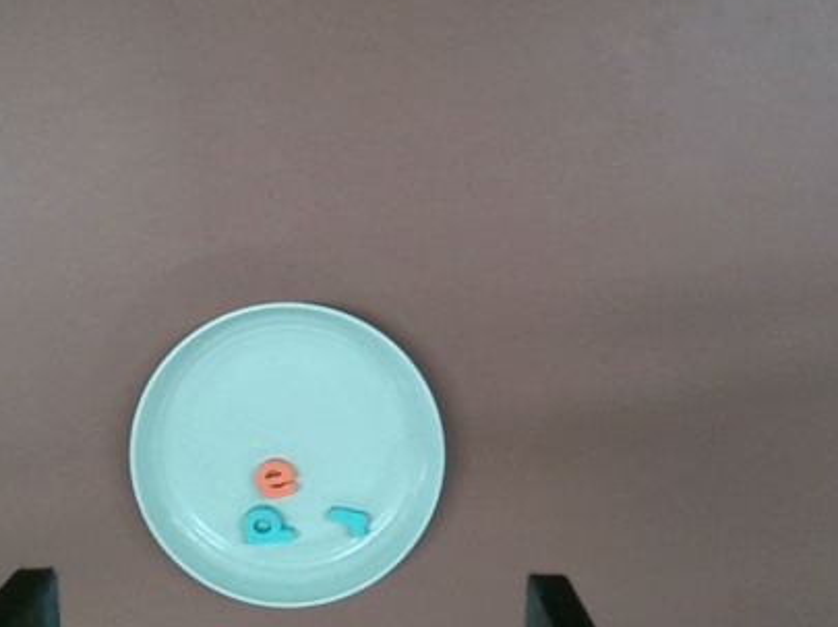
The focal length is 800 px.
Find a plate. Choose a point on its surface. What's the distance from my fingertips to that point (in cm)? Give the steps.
Where the fingertips would meet: at (300, 592), depth: about 16.4 cm
Plate: at (286, 431), depth: about 52.6 cm
Forward = object depth - fingertip depth = 52.6 - 16.4 = 36.2 cm
Right of the fingertips: about -3.3 cm
Down from the fingertips: about 2.6 cm
Total distance = sqrt(forward^2 + right^2 + down^2) = sqrt(36.2^2 + (-3.3)^2 + 2.6^2) = 36.4 cm
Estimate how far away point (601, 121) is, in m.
0.507
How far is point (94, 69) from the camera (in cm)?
50.2
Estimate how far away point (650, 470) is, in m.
0.533
